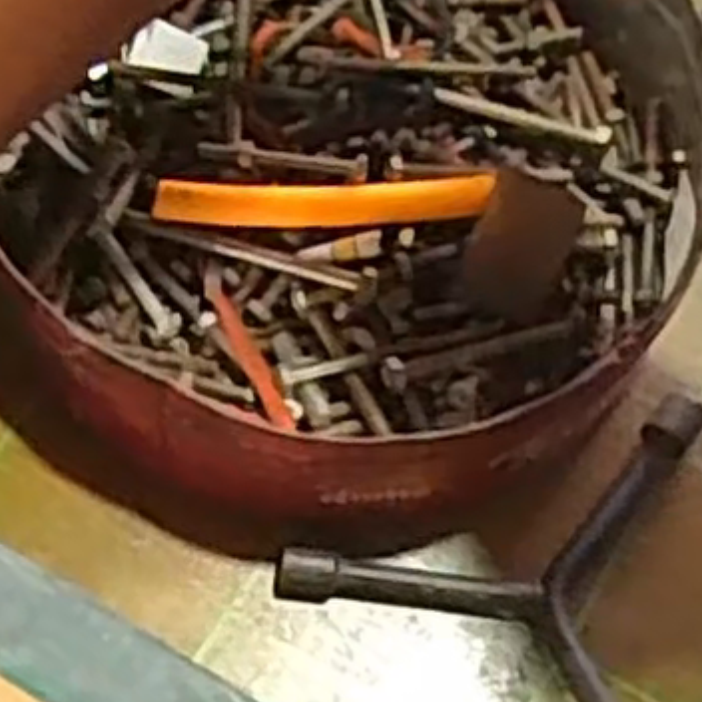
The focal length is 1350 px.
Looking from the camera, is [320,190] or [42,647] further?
[320,190]

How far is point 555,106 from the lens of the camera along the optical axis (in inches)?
21.24

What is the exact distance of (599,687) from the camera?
18.02 inches

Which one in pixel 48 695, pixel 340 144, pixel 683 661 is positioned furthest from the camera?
pixel 340 144

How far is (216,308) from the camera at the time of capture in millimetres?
487

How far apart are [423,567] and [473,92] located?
7.32 inches

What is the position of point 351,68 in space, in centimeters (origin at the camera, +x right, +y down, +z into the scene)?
(0.0, -10.7, 52.2)

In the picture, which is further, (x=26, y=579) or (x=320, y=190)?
(x=320, y=190)

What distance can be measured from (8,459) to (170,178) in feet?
0.384

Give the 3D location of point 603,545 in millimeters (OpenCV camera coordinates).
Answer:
(88, 68, 479)

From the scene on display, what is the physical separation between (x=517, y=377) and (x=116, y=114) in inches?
7.26

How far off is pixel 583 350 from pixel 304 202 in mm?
115

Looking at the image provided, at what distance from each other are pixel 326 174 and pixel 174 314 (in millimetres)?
75

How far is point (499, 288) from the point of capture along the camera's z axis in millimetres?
509

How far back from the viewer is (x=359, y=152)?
0.505 meters

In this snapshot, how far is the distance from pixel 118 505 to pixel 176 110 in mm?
159

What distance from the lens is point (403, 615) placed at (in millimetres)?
459

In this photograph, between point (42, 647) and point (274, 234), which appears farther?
point (274, 234)

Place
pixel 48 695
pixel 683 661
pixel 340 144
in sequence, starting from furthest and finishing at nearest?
pixel 340 144 → pixel 683 661 → pixel 48 695

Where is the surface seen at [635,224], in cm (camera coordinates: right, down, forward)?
(10.8, -4.8, 52.9)

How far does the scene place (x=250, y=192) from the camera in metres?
0.485

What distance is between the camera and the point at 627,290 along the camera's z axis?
0.516m

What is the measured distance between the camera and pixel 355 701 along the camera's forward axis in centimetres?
44.6
